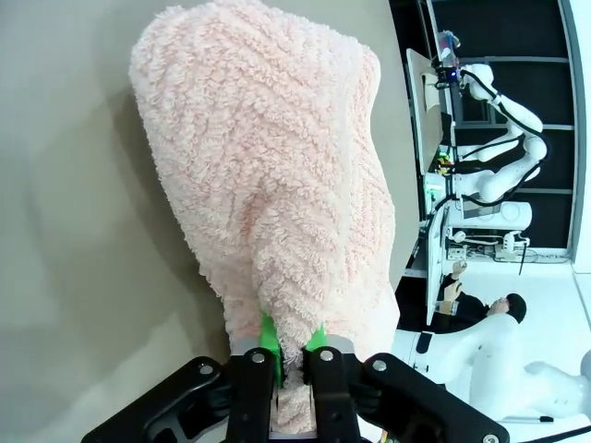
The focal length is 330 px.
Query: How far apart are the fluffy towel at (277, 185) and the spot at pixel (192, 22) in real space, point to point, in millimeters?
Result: Approx. 70mm.
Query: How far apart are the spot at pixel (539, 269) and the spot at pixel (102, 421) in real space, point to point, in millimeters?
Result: Approx. 4862mm.
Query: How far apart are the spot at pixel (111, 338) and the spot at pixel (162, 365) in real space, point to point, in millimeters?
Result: Approx. 35mm.
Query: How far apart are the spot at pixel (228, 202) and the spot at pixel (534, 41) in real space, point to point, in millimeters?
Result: Approx. 4570mm.
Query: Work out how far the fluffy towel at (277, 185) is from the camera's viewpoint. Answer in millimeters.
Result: Approx. 121mm.
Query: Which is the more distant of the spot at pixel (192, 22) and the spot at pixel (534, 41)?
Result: The spot at pixel (534, 41).
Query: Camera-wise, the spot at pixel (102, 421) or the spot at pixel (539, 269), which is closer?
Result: The spot at pixel (102, 421).
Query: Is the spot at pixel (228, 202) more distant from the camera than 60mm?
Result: Yes.
